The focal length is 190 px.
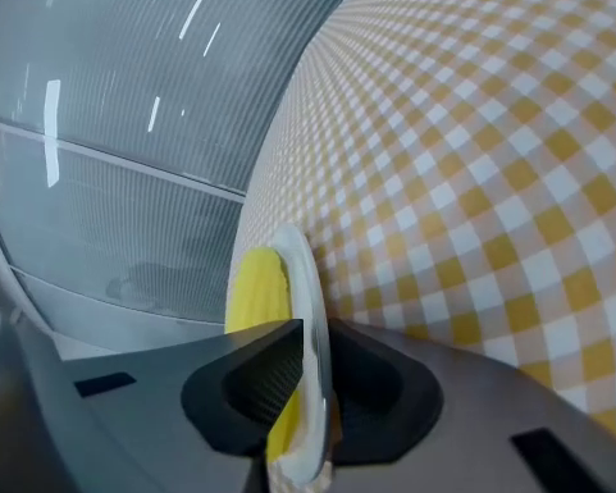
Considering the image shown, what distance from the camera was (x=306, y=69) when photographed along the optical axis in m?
0.31

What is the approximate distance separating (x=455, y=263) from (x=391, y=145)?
7.5cm

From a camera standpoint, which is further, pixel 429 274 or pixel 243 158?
pixel 243 158

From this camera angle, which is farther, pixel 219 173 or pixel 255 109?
pixel 219 173

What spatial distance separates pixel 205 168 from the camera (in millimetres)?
626

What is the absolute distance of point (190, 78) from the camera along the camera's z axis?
0.41 meters

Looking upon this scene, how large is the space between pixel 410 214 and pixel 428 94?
0.07 m

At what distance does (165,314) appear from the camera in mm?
1151

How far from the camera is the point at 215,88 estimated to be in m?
0.46

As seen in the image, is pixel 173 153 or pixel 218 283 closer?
pixel 173 153

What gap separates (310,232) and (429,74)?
140 millimetres

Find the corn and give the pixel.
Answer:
(255,283)

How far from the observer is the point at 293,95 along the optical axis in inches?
13.30

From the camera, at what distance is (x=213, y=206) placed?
0.74 meters

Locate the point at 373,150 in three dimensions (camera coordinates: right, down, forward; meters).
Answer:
(0.042, -0.061, 0.111)

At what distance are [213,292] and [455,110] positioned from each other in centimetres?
126.5

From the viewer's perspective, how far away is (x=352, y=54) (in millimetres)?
157

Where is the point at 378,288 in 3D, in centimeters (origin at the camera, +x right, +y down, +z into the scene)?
(3.5, 2.1, 9.3)
